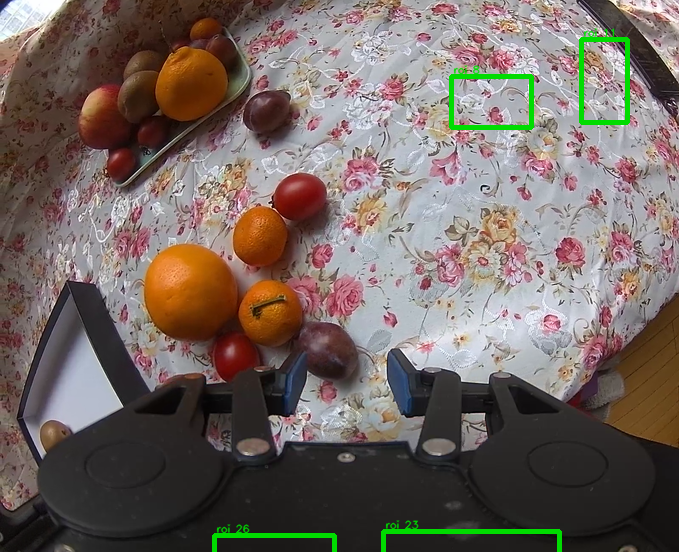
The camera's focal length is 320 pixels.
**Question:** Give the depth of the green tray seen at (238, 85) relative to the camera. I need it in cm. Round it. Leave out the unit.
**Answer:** 24

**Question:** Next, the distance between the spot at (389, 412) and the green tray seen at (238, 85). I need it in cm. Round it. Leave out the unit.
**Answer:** 30

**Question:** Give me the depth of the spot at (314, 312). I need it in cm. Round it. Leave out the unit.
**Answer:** 22

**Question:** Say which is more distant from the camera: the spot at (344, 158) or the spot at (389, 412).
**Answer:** spot at (344, 158)

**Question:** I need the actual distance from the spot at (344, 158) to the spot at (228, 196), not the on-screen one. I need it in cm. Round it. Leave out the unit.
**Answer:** 10

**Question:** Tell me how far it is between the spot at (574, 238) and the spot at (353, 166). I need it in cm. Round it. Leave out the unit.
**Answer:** 17

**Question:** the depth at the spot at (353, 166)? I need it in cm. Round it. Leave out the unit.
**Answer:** 22

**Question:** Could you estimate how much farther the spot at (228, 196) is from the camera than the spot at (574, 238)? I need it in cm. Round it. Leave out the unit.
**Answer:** 5

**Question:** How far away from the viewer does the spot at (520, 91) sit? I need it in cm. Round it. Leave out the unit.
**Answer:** 20

